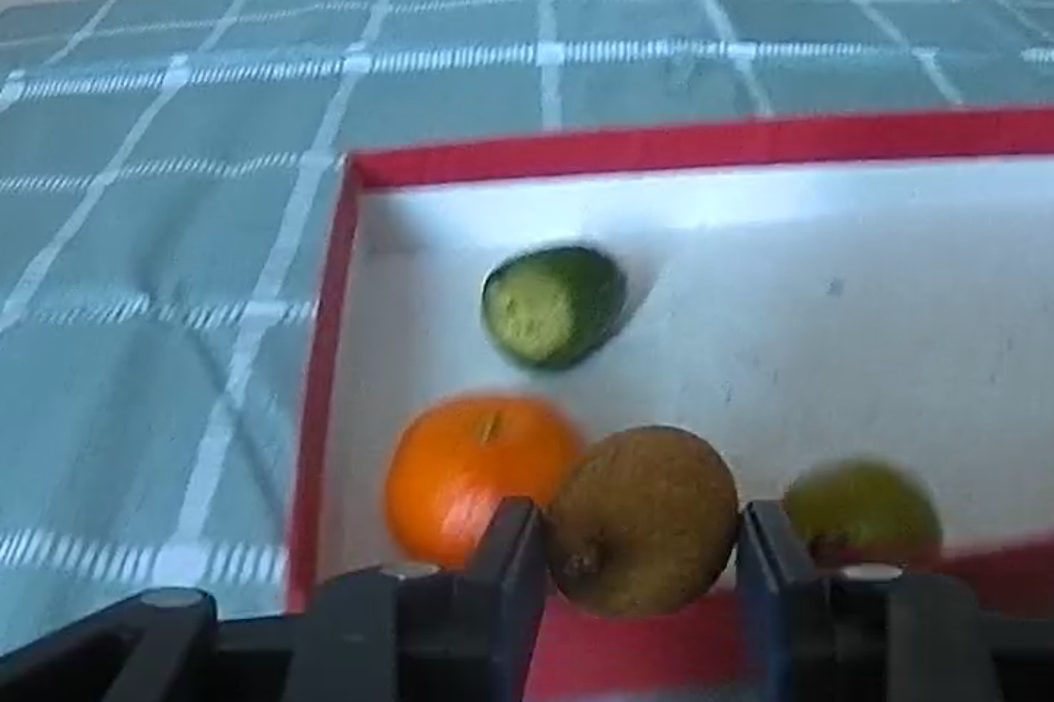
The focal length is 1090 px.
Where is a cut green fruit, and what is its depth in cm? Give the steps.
Location: (548, 305)
Edges: (481, 307), (624, 307)
Span in the image = 624 - 481 = 143 px
Actual span ≈ 3.7 cm
Depth = focal length * actual span / span in the image = 1090 * 3.7 / 143 = 28.2 cm
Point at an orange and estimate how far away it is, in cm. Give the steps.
Location: (475, 451)
Edges: (389, 529), (551, 405)
Span in the image = sqrt((551 - 389)^2 + (529 - 405)^2) = 204 px
Actual span ≈ 4.0 cm
Depth = focal length * actual span / span in the image = 1090 * 4.0 / 204 = 21.4 cm
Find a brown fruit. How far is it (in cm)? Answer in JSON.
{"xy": [645, 510], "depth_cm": 14.7}
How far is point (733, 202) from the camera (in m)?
0.349
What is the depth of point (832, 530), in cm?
19.3
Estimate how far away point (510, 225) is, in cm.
33.8
